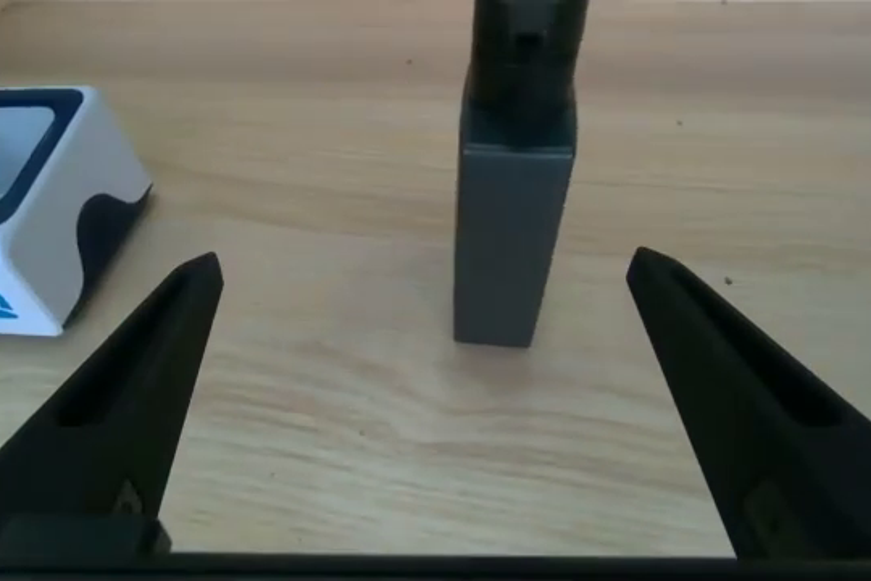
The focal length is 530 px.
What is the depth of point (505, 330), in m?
0.223
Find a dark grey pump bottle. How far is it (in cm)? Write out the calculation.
Pixel: (518, 210)
Endpoints: (458, 167), (569, 175)
Size in pixels = √((569 - 458)² + (175 - 167)²) = 111 px
Actual size ≈ 3.3 cm
Depth = focal length × actual size / size in pixels = 530 × 3.3 / 111 = 15.8 cm
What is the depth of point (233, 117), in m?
0.362
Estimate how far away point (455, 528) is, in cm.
18.8
